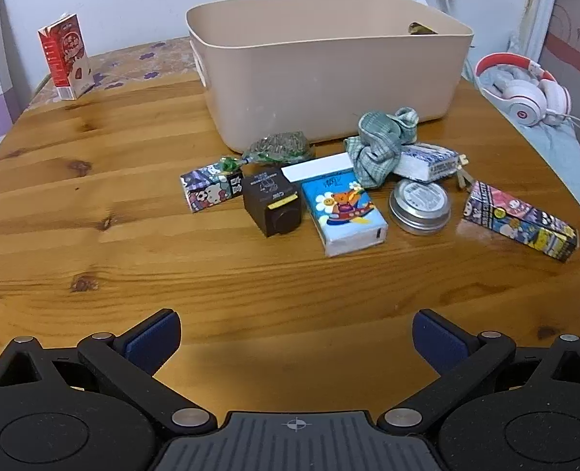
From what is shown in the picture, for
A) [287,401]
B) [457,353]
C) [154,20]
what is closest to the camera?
[457,353]

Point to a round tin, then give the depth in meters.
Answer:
(419, 206), 0.268 meters

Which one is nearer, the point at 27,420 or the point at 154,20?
the point at 27,420

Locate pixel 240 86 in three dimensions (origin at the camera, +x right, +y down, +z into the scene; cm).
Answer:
(-4.0, -11.8, 26.9)

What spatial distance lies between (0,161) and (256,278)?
1.346 feet

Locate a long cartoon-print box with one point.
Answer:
(521, 219)

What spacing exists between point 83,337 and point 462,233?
305mm

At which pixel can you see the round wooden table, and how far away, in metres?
(105,258), 0.264 metres

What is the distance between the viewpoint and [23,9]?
473 mm

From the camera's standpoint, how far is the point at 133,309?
236 mm

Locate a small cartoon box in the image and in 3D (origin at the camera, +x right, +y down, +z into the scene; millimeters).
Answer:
(210,188), at (-65, -38, 286)

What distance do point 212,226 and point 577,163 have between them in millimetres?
653

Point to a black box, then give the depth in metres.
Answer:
(270,206), 0.255 metres

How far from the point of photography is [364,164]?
287mm

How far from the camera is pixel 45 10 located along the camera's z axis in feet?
1.619

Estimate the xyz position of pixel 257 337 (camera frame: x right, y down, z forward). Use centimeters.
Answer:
(-2.1, 6.5, 22.4)

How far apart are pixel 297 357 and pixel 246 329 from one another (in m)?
0.038

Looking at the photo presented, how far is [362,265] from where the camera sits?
259 mm

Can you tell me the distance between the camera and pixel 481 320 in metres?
0.225

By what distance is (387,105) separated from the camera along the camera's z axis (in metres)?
0.331

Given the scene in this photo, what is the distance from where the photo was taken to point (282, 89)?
0.280 m

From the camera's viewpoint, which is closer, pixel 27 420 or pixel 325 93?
pixel 27 420

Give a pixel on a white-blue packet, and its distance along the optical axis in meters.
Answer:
(427,162), 0.268 meters
